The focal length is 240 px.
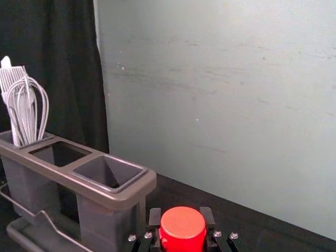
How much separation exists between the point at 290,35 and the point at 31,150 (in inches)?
23.69

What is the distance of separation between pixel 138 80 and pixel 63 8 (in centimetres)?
35.6

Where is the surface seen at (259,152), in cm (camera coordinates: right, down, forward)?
(27.0, 7.9, 70.2)

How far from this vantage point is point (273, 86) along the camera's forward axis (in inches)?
24.84

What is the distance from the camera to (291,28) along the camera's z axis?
57.2cm

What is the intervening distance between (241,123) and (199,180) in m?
0.27

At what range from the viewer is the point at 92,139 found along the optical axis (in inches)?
39.22

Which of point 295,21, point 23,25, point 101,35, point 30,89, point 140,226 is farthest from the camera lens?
point 101,35

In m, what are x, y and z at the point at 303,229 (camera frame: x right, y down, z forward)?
(0.226, 0.174, 0.394)

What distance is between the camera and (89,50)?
2.929 feet

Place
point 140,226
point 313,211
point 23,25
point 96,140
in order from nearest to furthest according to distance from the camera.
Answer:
point 140,226, point 313,211, point 23,25, point 96,140

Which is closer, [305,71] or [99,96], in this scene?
[305,71]

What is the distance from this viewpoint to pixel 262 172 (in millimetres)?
716

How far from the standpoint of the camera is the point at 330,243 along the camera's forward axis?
36.8cm

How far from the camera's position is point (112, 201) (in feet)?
0.66

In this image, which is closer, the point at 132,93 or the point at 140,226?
the point at 140,226

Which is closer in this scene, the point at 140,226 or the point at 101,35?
the point at 140,226

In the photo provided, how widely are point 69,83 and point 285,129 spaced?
763mm

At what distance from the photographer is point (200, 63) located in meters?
0.72

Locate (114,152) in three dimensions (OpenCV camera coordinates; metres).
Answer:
(-0.236, 0.117, 1.053)

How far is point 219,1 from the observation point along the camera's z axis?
2.112ft

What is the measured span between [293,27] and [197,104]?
329 mm
